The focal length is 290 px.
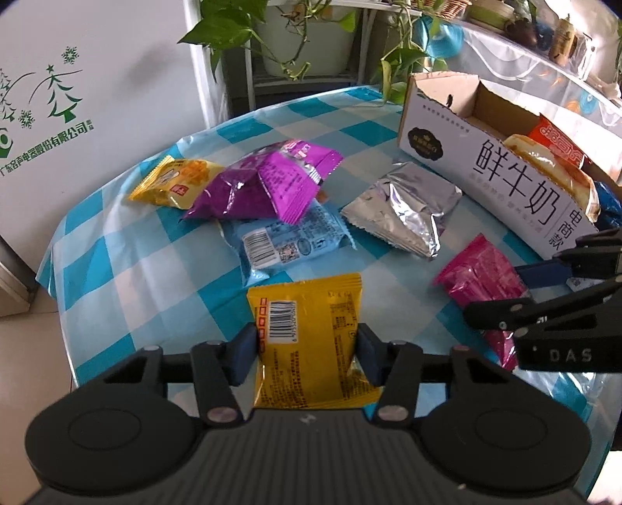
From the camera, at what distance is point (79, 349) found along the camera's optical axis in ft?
0.501

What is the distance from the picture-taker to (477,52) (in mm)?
369

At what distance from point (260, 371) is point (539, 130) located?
391mm

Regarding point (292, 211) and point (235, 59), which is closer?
point (292, 211)

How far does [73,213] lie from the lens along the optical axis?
25.3cm

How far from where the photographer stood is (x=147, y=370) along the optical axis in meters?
0.074

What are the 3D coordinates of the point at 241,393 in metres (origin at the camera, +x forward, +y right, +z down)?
(0.140, -0.035, 0.071)

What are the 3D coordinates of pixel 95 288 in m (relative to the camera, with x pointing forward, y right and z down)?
(0.184, -0.168, 0.021)

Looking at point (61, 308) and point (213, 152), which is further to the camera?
point (213, 152)

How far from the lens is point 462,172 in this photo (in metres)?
0.230

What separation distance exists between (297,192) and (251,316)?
8.4 cm

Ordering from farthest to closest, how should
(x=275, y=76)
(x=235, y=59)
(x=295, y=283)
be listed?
1. (x=275, y=76)
2. (x=235, y=59)
3. (x=295, y=283)

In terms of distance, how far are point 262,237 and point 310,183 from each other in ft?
0.169

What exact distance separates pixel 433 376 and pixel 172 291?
0.167 metres

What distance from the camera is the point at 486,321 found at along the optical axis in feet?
0.453

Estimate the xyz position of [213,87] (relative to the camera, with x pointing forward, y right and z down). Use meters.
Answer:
(0.362, -0.141, -0.260)

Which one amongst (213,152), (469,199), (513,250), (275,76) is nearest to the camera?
(513,250)

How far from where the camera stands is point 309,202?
18.9cm

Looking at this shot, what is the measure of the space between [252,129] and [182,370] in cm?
31.6

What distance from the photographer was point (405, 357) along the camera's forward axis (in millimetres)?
86

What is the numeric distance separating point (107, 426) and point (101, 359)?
0.142m

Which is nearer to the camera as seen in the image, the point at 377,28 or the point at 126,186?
the point at 126,186

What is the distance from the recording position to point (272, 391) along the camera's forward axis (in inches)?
5.05
